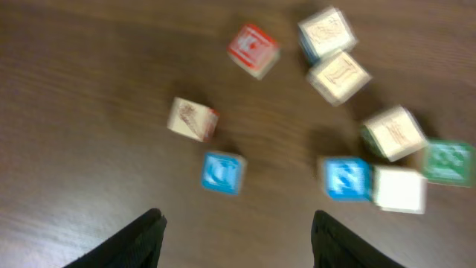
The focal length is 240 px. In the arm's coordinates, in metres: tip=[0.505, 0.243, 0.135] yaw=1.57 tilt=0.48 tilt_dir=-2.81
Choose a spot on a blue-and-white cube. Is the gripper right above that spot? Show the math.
Blue-and-white cube: at (224, 164)
Spot straight below the gripper: (260, 172)
Gap right in the image ~ -0.029 m
Gap up in the image ~ 0.011 m
Image right, in the arm's axes = (cos(yaw), sin(yaw)) = (cos(1.57), sin(1.57)) = (0.001, 1.000)
Image up, in the arm's axes = (-sin(yaw), cos(yaw)) = (-1.000, 0.001)
Move = gap right * image right + gap up * image up = -0.029 * (0.001, 1.000) + 0.011 * (-1.000, 0.001) = (-0.011, -0.029) m
Target = tip + move = (0.505, 0.243) + (-0.011, -0.029) = (0.494, 0.214) m
Length of the move = sqrt((-0.011)**2 + (-0.029)**2) = 0.031 m
Lined up (within 0.02 m)? 0.031 >= 0.02, so no
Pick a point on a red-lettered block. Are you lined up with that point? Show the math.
Red-lettered block: at (253, 48)
Spot straight below the gripper: (260, 172)
Gap right in the image ~ -0.003 m
Gap up in the image ~ 0.110 m
Image right, in the arm's axes = (cos(yaw), sin(yaw)) = (cos(1.57), sin(1.57)) = (0.001, 1.000)
Image up, in the arm's axes = (-sin(yaw), cos(yaw)) = (-1.000, 0.001)
Move = gap right * image right + gap up * image up = -0.003 * (0.001, 1.000) + 0.110 * (-1.000, 0.001) = (-0.110, -0.003) m
Target = tip + move = (0.505, 0.243) + (-0.110, -0.003) = (0.395, 0.240) m
Length of the move = sqrt((-0.110)**2 + (-0.003)**2) = 0.110 m
Lined up (within 0.02 m)? 0.110 >= 0.02, so no
